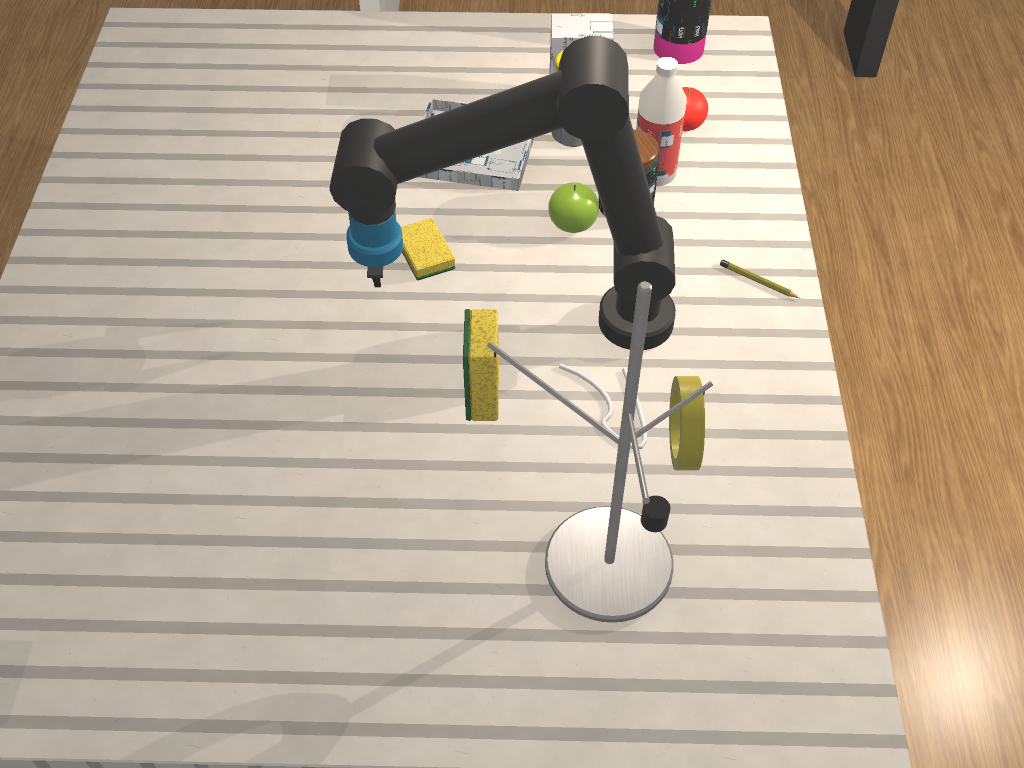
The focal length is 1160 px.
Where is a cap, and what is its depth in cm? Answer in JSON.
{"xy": [655, 514], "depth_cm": 101.8}
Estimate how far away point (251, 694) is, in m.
1.30
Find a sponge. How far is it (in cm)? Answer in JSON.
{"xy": [426, 249], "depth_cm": 169.5}
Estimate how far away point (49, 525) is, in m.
1.44
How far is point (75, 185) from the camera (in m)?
1.82
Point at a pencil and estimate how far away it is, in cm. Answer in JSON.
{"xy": [758, 279], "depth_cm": 167.9}
